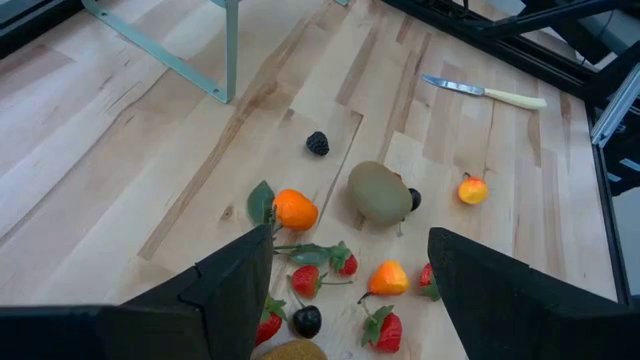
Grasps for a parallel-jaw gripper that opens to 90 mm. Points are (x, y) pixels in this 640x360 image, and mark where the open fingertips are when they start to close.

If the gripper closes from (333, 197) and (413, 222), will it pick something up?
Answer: Yes

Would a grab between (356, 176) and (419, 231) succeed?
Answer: No

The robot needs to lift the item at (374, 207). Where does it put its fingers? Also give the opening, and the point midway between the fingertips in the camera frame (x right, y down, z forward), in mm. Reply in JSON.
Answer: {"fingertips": [[349, 167], [386, 236]], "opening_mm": 84, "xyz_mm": [47, 18, 340]}

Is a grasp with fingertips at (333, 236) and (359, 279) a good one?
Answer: Yes

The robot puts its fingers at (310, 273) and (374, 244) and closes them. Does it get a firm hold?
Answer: No

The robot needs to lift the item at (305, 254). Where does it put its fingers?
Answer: [[327, 229], [359, 290]]

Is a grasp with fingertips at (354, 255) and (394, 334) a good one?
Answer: No

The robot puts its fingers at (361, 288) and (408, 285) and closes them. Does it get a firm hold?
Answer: Yes

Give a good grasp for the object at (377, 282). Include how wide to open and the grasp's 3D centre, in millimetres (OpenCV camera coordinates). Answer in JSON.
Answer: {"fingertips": [[371, 256], [399, 307]], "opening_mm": 52, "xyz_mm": [60, 94, 307]}

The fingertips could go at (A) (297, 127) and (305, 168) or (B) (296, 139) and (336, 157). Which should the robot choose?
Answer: B

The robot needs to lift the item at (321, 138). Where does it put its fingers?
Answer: [[296, 139], [336, 156]]

